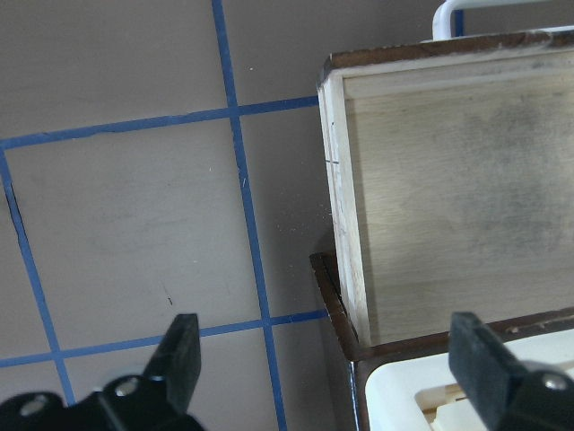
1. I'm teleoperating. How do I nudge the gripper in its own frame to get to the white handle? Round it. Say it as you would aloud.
Right: eight centimetres; up: fourteen centimetres; forward: sixteen centimetres.
